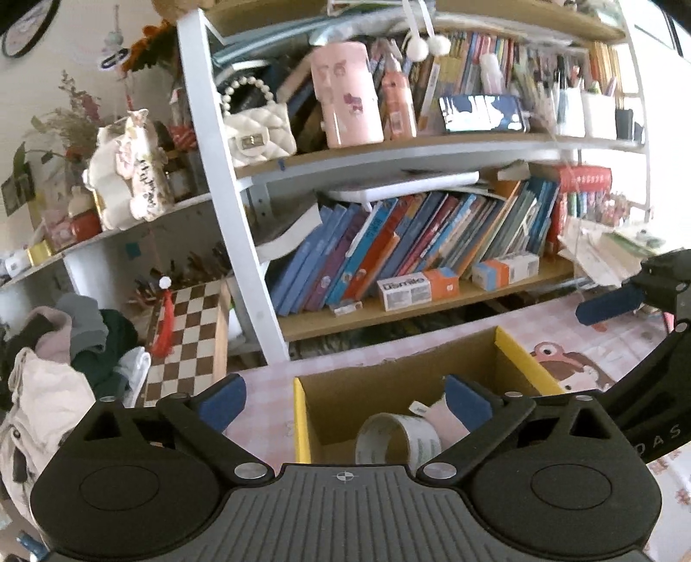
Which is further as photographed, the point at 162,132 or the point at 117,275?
the point at 117,275

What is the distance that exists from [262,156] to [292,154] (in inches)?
1.76

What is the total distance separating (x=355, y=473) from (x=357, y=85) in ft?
1.526

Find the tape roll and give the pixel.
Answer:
(399, 437)

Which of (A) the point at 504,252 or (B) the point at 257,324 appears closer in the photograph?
(B) the point at 257,324

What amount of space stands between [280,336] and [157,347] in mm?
212

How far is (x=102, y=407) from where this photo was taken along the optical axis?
73 millimetres

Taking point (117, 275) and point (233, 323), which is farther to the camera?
point (117, 275)

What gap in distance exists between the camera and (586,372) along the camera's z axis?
1.220 feet

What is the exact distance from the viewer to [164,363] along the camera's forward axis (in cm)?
44.1

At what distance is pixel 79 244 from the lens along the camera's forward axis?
478mm

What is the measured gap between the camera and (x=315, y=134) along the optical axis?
0.473 meters

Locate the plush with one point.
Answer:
(442,417)

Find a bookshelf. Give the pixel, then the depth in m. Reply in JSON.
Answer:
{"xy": [432, 302], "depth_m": 0.571}

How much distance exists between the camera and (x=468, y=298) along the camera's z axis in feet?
1.863

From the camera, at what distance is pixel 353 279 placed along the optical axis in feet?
1.966

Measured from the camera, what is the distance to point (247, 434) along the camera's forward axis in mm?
407

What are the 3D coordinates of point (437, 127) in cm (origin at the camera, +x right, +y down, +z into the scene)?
(15.1, -28.5, 47.1)

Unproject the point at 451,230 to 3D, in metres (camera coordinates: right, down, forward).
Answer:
(0.198, -0.128, 0.581)

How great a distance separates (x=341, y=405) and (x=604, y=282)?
0.484 meters
